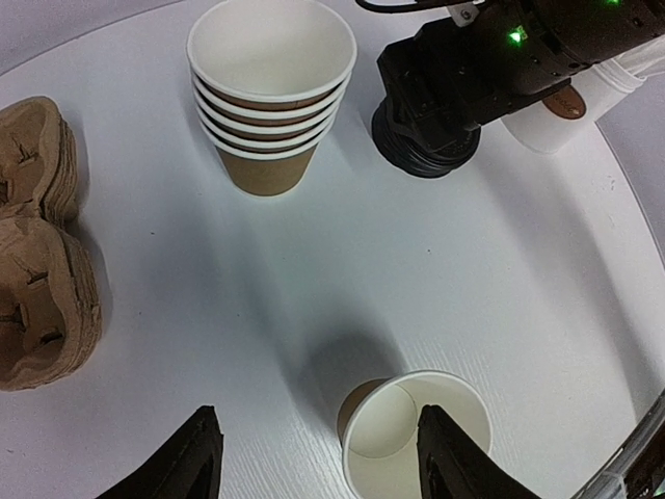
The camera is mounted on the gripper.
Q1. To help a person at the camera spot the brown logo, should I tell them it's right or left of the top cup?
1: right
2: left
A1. 1: right

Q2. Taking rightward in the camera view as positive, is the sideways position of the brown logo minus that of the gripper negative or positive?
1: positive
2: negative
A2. 1: positive

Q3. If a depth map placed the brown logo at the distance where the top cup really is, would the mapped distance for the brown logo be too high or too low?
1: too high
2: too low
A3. 2: too low

